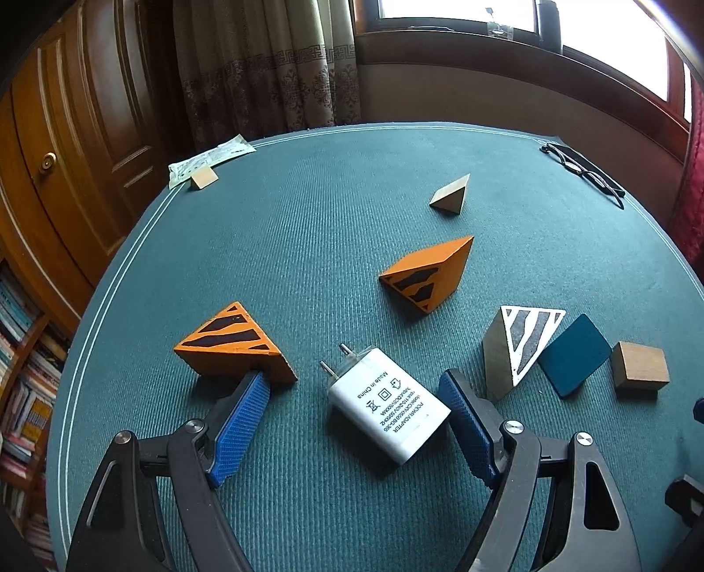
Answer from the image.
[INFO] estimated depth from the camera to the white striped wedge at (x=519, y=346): 9.7 centimetres
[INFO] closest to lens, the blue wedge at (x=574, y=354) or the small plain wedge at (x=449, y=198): the blue wedge
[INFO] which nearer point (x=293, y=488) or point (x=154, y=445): point (x=154, y=445)
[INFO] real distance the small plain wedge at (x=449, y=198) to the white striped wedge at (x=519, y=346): 14.6 centimetres
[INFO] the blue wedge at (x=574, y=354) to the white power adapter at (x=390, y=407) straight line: 10.4 centimetres
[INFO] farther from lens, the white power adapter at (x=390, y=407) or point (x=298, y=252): point (x=298, y=252)
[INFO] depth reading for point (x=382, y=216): 20.9 centimetres
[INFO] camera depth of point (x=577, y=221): 20.0 centimetres
